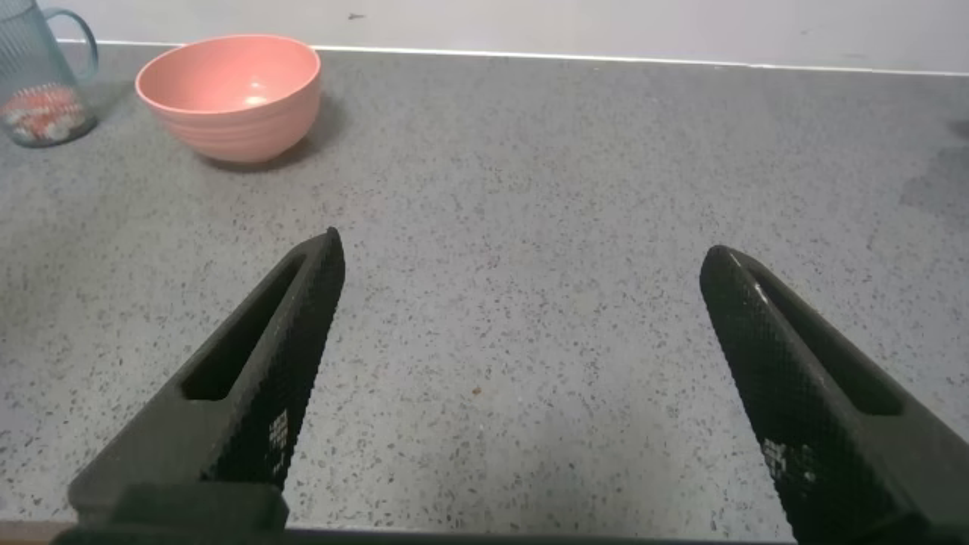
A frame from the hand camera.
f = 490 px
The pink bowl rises 7 cm from the table.
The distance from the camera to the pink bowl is 47 cm.
